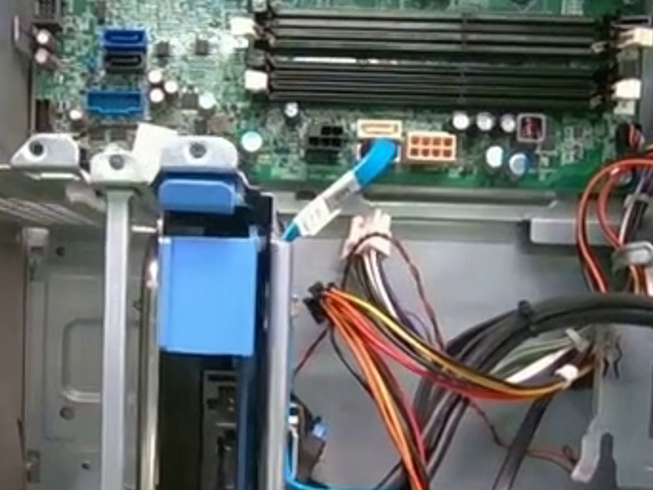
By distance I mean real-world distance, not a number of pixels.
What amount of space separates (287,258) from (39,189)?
0.228ft

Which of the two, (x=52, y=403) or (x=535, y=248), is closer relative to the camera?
(x=52, y=403)

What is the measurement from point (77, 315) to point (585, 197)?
0.211m

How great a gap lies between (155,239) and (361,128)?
15.2 cm

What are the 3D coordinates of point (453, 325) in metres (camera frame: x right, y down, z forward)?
(0.053, 0.034, 0.329)

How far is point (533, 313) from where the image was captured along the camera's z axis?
10.86 inches

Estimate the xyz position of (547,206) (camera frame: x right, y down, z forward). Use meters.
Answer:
(0.090, -0.015, 0.332)

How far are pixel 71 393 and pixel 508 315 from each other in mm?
181

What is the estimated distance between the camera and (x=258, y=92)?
0.978ft

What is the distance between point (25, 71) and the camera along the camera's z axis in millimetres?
299

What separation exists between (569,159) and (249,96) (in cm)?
13.3

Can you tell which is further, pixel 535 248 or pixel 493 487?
pixel 535 248

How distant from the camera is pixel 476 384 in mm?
256

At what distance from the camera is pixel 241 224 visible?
17.6 cm

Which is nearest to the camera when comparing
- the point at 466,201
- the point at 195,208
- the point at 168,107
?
the point at 195,208

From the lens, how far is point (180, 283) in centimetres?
16.8

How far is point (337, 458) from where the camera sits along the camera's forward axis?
321 mm

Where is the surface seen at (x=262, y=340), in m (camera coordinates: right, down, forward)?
(-0.015, 0.023, 0.180)

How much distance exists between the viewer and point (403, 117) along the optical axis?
318mm

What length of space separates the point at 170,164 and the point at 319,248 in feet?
0.527

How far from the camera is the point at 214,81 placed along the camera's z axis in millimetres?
312

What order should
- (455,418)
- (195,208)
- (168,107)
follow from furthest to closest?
(168,107) > (455,418) > (195,208)

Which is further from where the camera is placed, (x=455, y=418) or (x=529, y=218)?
(x=529, y=218)
